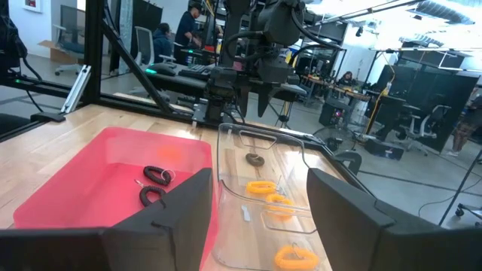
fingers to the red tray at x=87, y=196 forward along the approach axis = 7.7 inches
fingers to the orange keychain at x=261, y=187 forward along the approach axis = 12.4 inches
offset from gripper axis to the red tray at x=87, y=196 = left: 9.0 inches and down: 5.7 inches
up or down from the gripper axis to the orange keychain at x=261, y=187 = down
